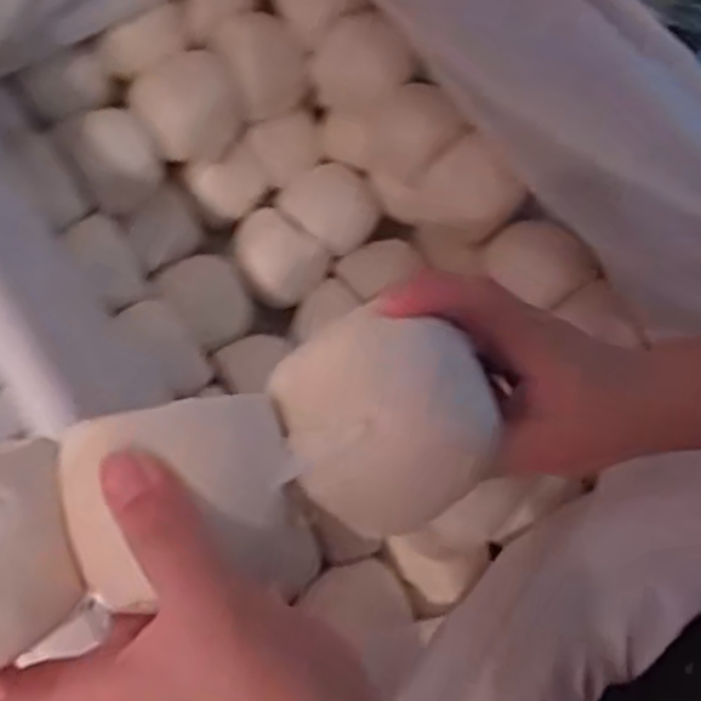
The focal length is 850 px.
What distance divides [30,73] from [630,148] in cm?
45.8

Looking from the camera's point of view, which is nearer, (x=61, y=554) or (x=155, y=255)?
(x=61, y=554)

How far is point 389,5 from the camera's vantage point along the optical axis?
652 mm

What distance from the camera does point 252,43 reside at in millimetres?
680

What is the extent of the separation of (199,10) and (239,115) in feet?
0.31

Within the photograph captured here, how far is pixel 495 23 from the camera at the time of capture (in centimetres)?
55.9

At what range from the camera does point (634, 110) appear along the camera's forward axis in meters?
0.54

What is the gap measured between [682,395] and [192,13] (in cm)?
48.5

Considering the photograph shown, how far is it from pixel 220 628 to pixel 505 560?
0.34m

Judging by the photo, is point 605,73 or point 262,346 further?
point 262,346

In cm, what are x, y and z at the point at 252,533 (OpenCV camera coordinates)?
(-3.3, 6.0, 29.1)

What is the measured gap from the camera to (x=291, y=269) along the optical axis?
2.386 feet

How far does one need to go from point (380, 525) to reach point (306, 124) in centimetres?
52.1

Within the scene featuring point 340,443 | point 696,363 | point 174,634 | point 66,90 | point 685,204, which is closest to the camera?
point 174,634

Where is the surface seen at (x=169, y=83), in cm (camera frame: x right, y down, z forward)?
(-14.9, -22.0, 67.0)

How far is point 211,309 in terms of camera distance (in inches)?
29.21

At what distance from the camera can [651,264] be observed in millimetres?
565

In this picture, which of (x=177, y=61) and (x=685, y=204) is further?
(x=177, y=61)

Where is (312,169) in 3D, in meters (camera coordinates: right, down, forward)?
(-0.036, -0.169, 0.777)

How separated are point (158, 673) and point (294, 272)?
0.48 metres

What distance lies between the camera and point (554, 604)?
49.6 centimetres

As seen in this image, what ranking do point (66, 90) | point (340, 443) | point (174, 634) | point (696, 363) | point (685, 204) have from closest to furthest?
point (174, 634)
point (340, 443)
point (696, 363)
point (685, 204)
point (66, 90)

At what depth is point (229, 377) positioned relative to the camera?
0.69m
